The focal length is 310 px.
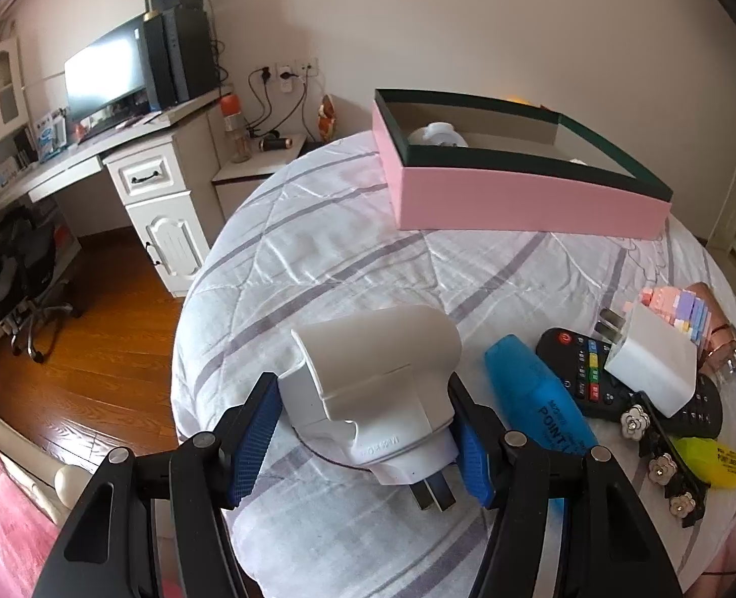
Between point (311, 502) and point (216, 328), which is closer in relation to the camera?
point (311, 502)

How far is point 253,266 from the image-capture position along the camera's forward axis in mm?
170

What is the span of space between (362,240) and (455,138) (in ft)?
0.343

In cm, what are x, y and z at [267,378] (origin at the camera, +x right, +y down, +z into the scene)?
(-3.6, 2.9, 10.5)

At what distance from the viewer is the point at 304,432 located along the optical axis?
0.344 feet

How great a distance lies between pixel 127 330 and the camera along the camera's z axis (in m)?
0.998

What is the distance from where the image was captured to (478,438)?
0.249 feet

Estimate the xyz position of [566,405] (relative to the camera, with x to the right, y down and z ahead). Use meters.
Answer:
(0.075, 0.040, 0.095)

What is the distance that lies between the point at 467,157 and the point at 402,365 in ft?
0.455

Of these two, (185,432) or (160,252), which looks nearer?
(185,432)

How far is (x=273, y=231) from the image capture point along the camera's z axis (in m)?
0.192

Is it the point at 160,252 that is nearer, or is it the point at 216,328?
the point at 216,328

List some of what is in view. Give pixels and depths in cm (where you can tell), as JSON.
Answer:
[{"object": "white plug adapter", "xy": [379, 390], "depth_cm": 8.5}, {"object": "pink box", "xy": [515, 198], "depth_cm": 18.4}, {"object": "black flowered clip", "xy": [662, 466]}, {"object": "bed", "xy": [314, 248], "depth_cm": 18.0}, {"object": "white charger", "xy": [652, 365]}]

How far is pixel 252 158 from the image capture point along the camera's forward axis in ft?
3.250

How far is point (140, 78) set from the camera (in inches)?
28.48

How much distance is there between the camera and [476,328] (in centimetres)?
14.2

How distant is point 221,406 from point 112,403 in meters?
1.119

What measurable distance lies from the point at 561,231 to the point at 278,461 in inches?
9.35
